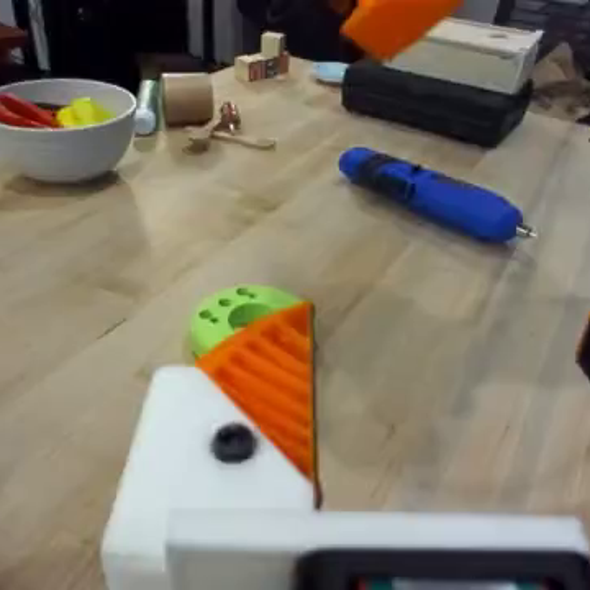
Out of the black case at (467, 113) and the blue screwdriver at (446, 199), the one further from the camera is the black case.
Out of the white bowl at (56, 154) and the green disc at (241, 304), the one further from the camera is the white bowl.
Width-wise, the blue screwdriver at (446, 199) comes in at 4.4 cm.
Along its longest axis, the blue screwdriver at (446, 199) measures 21.7 cm.
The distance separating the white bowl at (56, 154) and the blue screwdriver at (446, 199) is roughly 36.9 cm.
